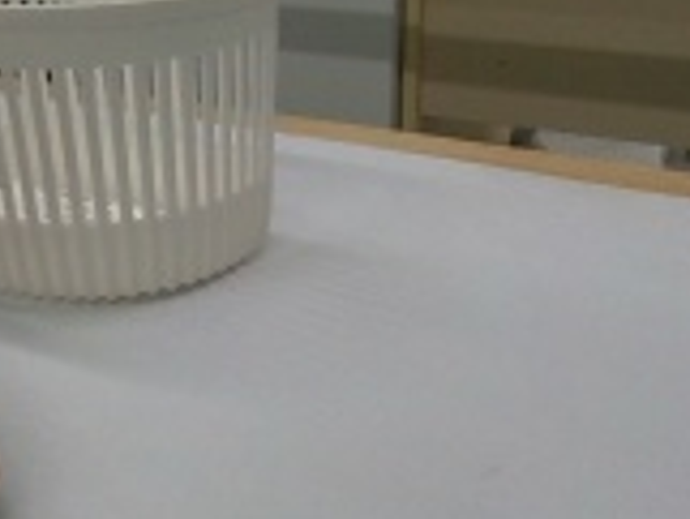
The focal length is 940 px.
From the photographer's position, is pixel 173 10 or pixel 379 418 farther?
pixel 173 10

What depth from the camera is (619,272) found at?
34.5 centimetres

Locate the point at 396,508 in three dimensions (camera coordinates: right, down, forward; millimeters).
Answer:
(12, 59, 221)

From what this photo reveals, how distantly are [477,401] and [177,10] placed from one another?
14.4cm

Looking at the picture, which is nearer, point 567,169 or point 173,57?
point 173,57

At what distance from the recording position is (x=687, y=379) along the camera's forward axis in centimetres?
27.7

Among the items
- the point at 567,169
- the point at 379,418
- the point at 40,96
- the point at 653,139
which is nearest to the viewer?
the point at 379,418

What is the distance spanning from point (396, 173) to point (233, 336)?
171 millimetres

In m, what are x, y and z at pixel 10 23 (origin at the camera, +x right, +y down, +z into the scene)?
(-0.098, -0.069, 0.267)

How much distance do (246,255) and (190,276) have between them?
0.027m

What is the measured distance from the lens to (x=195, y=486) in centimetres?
22.7

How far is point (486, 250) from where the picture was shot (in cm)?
36.1

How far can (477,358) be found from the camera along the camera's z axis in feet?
0.939

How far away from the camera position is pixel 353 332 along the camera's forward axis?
11.82 inches

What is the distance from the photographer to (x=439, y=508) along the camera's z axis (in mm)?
222

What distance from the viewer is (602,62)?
1.454m

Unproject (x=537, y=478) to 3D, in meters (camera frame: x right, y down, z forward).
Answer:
(0.047, 0.054, 0.233)

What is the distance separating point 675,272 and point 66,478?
0.226 metres

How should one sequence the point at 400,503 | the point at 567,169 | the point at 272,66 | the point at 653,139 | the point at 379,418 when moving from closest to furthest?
the point at 400,503
the point at 379,418
the point at 272,66
the point at 567,169
the point at 653,139

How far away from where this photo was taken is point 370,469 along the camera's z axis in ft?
0.770

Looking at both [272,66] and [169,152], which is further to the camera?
[272,66]

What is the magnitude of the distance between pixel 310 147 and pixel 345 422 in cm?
24.8

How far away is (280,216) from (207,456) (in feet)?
0.558
